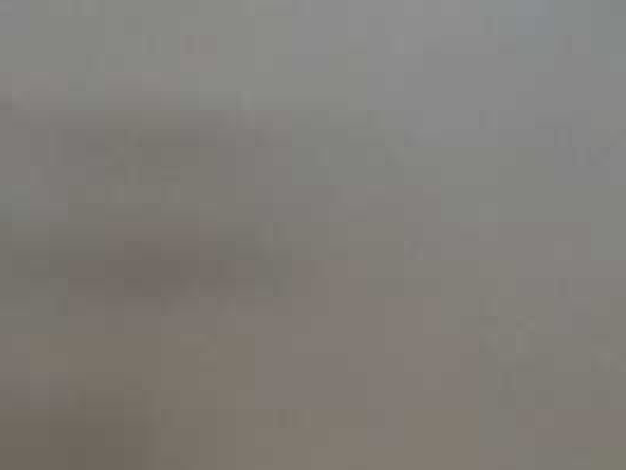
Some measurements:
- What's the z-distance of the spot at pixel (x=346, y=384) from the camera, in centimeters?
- Depth: 72.8 centimeters.
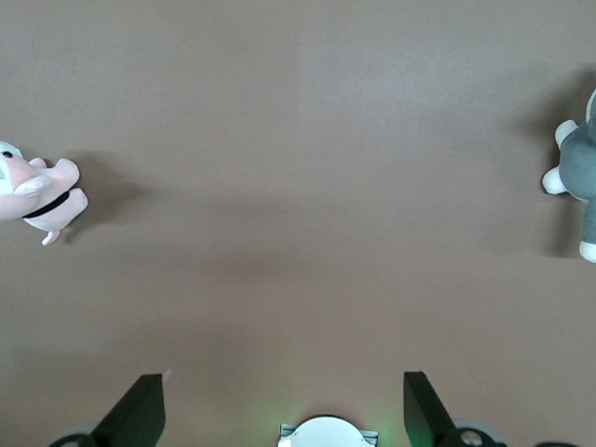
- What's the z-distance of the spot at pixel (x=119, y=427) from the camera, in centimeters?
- Depth: 11.5 centimeters.
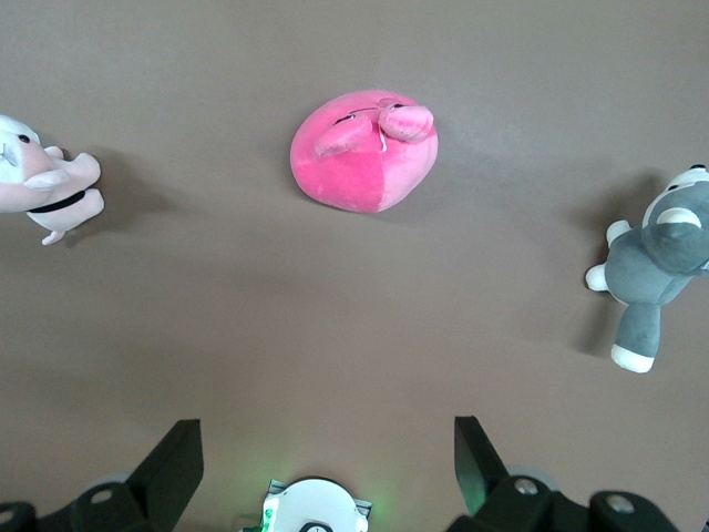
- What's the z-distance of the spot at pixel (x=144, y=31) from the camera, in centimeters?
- Depth: 59.6 centimeters.
